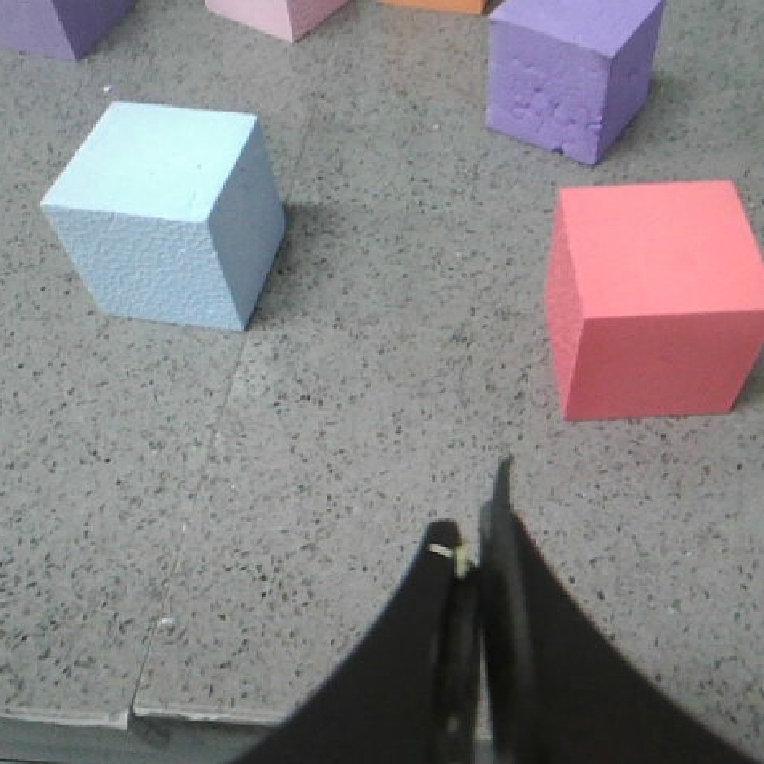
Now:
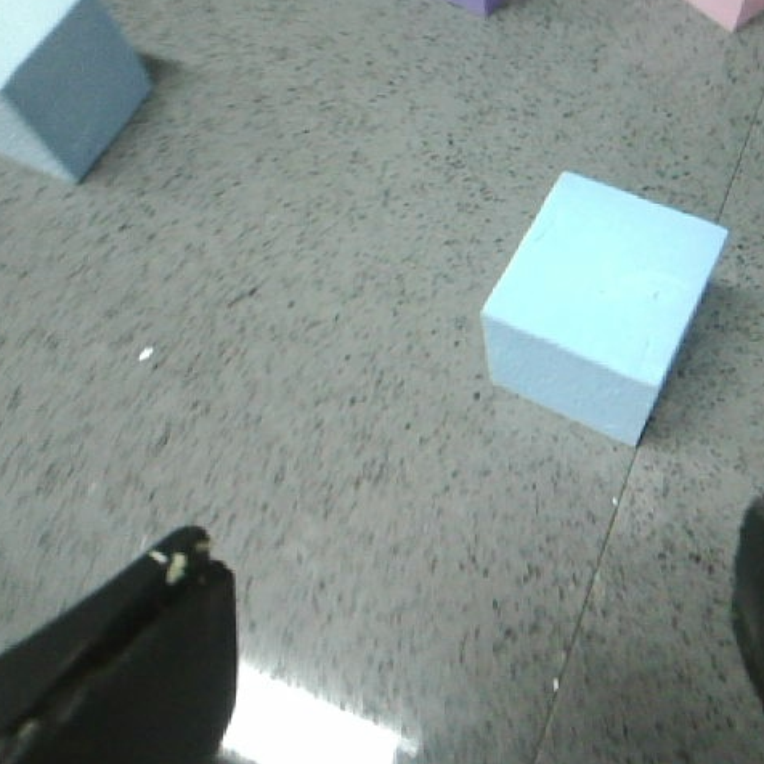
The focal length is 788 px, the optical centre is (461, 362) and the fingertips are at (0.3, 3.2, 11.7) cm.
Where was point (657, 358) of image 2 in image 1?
[202, 203]
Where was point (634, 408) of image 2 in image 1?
[210, 269]
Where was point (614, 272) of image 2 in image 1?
[162, 157]
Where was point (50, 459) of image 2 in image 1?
out of view
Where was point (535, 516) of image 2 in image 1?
[154, 404]
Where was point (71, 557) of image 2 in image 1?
out of view
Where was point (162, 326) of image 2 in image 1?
out of view
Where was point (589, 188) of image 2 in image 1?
[137, 108]
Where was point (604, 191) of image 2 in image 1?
[150, 108]
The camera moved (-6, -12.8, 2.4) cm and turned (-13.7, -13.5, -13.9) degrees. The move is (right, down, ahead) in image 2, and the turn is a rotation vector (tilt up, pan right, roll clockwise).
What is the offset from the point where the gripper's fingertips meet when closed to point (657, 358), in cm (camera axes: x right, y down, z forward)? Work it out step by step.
Match in image 1: (202, 203)
Lens distortion: small
Corrected for the turn = (202, 203) rotated by (13.7, 13.5, 13.9) degrees = (452, -34)
Shift in y = -34 - 358 = -392 px
Pixels from centre = -34 - 362 = -396 px
Depth = (focal length * move down - pixels from centre * move ahead) / shift = (788 * (-12.8) - (-396) * 2.4) / (-392) = (-10086.4 - (-950.4)) / (-392) = -9136 / (-392) = 23.3 cm
Right of the camera = (x - centre x) * depth / focal length = (657 - 461) * 23.3 / 788 = 5.8 cm
Down from the camera = (y - centre y) * depth / focal length = (358 - 362) * 23.3 / 788 = -0.1 cm
Offset = (right, down, depth) - fingertips = (5.8, -0.1, 23.3) - (0.3, 3.2, 11.7) = (5.5, -3.3, 11.6) cm
Between the fingers? no
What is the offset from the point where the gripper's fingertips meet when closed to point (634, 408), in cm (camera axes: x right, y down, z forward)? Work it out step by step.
Match in image 1: (210, 269)
Lens distortion: small
Corrected for the turn = (210, 269) rotated by (13.7, 13.5, 13.9) degrees = (446, 40)
Shift in y = 40 - 408 = -368 px
Pixels from centre = 40 - 362 = -322 px
Depth = (focal length * move down - pixels from centre * move ahead) / shift = (788 * (-12.8) - (-322) * 2.4) / (-368) = (-10086.4 - (-772.8)) / (-368) = -9313.6 / (-368) = 25.3 cm
Right of the camera = (x - centre x) * depth / focal length = (634 - 461) * 25.3 / 788 = 5.6 cm
Down from the camera = (y - centre y) * depth / focal length = (408 - 362) * 25.3 / 788 = 1.5 cm
Offset = (right, down, depth) - fingertips = (5.6, 1.5, 25.3) - (0.3, 3.2, 11.7) = (5.3, -1.7, 13.6) cm
Between the fingers? no
